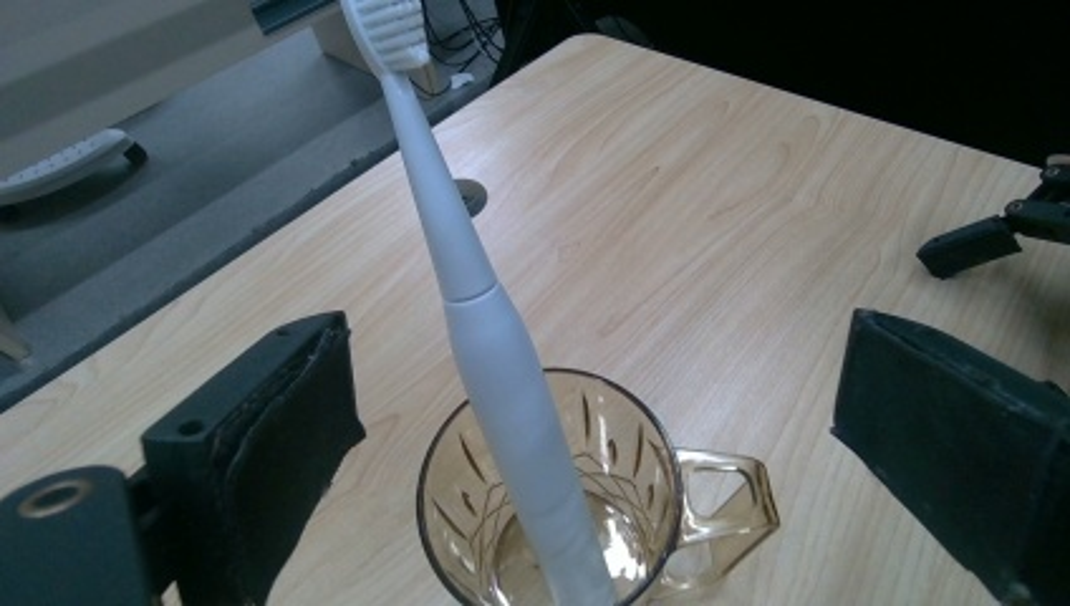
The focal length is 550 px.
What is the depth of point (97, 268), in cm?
130.7
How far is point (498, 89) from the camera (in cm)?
48.1
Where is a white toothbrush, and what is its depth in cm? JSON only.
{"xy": [495, 357], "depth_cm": 14.7}
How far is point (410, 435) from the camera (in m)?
0.284
